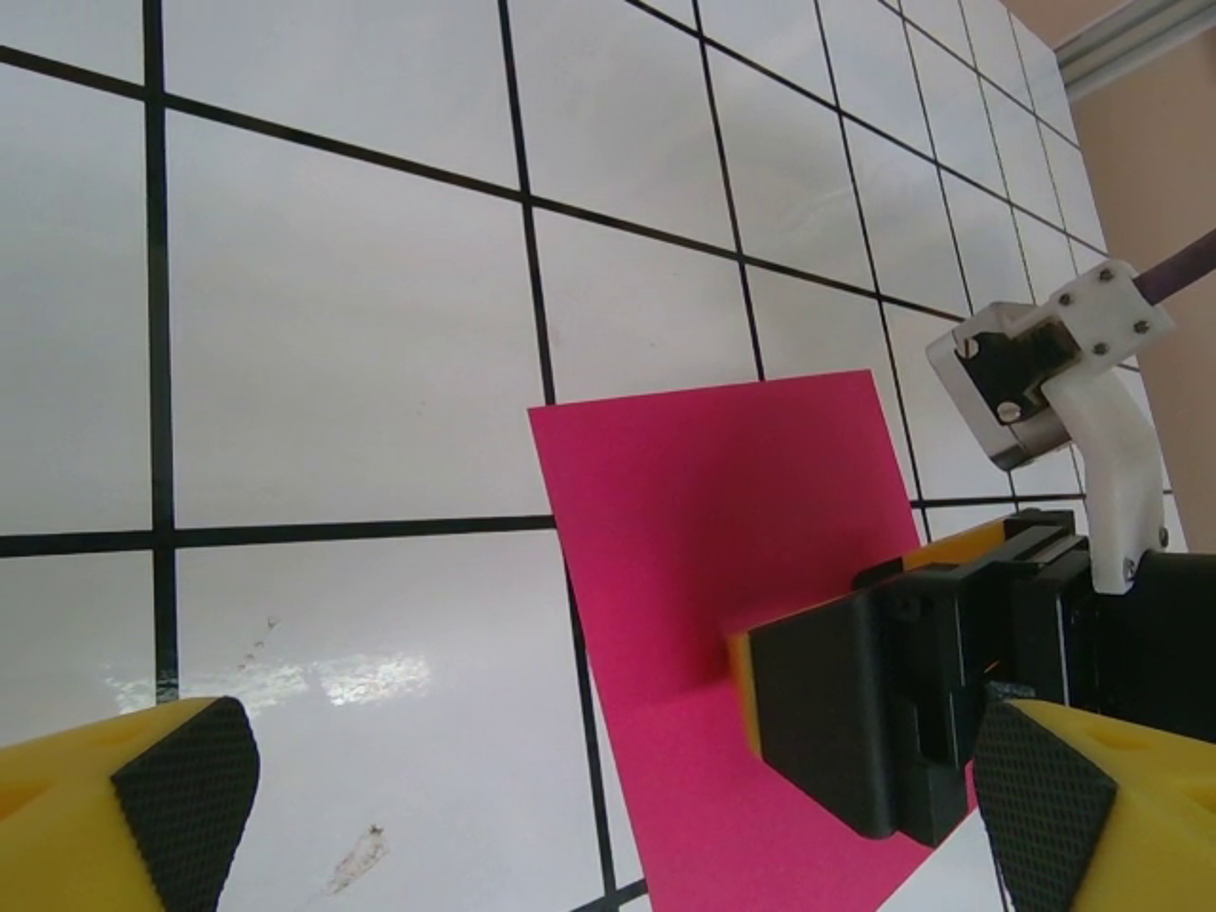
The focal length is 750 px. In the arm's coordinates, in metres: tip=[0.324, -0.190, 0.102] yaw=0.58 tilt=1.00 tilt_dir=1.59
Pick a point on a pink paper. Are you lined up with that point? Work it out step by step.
Pink paper: pixel (724, 508)
Where the gripper would land, going straight down: (338, 725)
Gap right in the image ≈ 0.123 m
Gap up in the image ≈ 0.070 m
Image right, in the arm's axes = (cos(yaw), sin(yaw)) = (cos(0.58), sin(0.58)) = (0.836, 0.548)
Image up, in the arm's axes = (-sin(yaw), cos(yaw)) = (-0.548, 0.836)
Move = gap right · image right + gap up · image up = 0.123 · (0.836, 0.548) + 0.070 · (-0.548, 0.836) = (0.064, 0.126) m
Goal = tip + move = (0.324, -0.190) + (0.064, 0.126) = (0.388, -0.064) m
Length of the move = √(0.064² + 0.126²) = 0.141 m
Lined up (within 0.02 m)? 0.141 ≥ 0.02, so no
